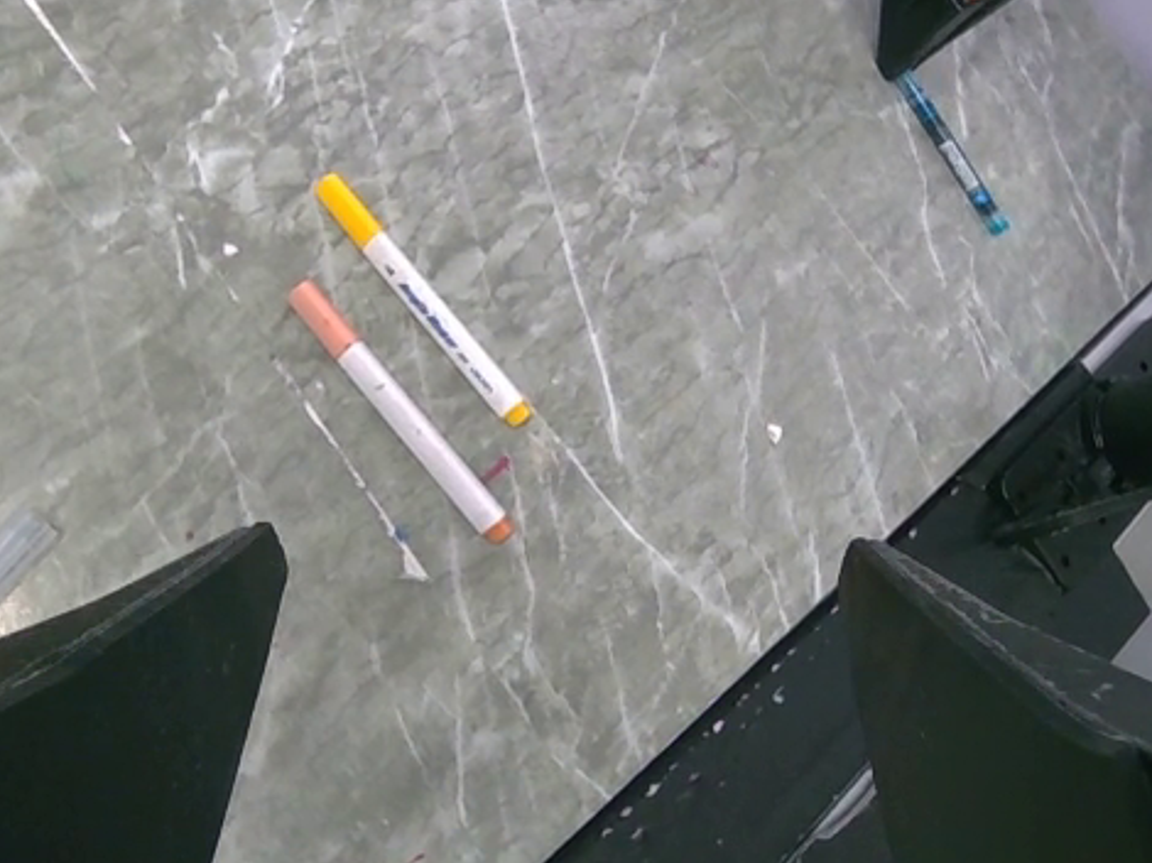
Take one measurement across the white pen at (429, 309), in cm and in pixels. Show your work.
Physical size ≈ 12.3 cm
Edges: (323, 180), (523, 422)
Size in pixels = √((523 - 323)² + (422 - 180)²) = 314 px
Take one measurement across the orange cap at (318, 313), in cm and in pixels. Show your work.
Physical size ≈ 3.0 cm
Edges: (296, 285), (347, 349)
Size in pixels = √((347 - 296)² + (349 - 285)²) = 82 px
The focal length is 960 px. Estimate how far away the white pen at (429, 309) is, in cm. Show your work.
Depth = focal length × physical size / size in pixels = 960 × 12.3 / 314 = 37.6 cm
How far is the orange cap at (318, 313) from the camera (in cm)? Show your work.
Depth = focal length × physical size / size in pixels = 960 × 3.0 / 82 = 35.1 cm
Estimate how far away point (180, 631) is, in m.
0.12
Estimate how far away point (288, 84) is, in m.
0.39
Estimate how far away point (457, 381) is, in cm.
38.5
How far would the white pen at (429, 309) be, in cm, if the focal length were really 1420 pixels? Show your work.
Depth = focal length × physical size / size in pixels = 1420 × 12.3 / 314 = 55.6 cm
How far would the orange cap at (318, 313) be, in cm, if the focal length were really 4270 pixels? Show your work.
Depth = focal length × physical size / size in pixels = 4270 × 3.0 / 82 = 156.2 cm
